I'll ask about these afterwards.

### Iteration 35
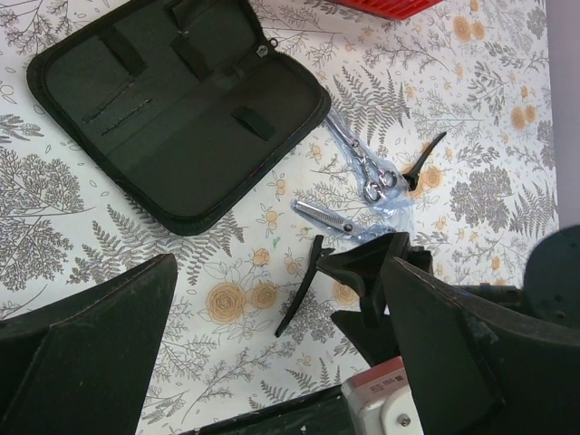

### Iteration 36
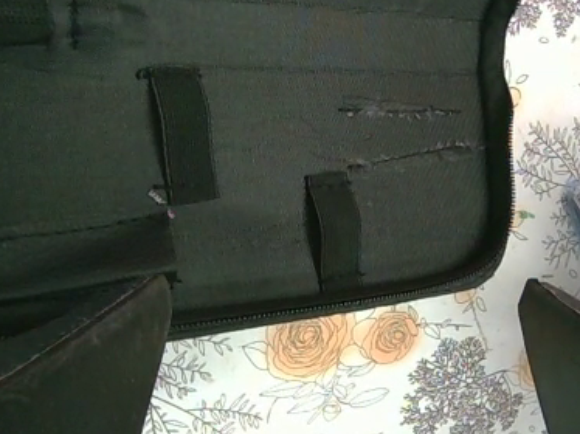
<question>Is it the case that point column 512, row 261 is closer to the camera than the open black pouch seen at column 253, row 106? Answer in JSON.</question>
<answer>{"value": false}</answer>
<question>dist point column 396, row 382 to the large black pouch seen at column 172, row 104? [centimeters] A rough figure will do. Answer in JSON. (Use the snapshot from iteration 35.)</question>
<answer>{"value_cm": 29}</answer>
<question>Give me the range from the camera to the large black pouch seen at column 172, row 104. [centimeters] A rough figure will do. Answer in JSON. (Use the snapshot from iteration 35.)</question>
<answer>{"value_cm": 32}</answer>
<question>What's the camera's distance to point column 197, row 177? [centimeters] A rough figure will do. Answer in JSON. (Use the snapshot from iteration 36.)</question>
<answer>{"value_cm": 20}</answer>
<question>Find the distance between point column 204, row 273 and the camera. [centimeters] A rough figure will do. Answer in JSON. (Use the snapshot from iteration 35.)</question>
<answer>{"value_cm": 34}</answer>
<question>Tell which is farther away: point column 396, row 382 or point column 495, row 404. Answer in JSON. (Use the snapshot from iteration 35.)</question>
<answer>{"value": "point column 396, row 382"}</answer>
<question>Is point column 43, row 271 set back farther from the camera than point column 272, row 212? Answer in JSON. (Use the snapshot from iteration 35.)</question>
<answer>{"value": false}</answer>
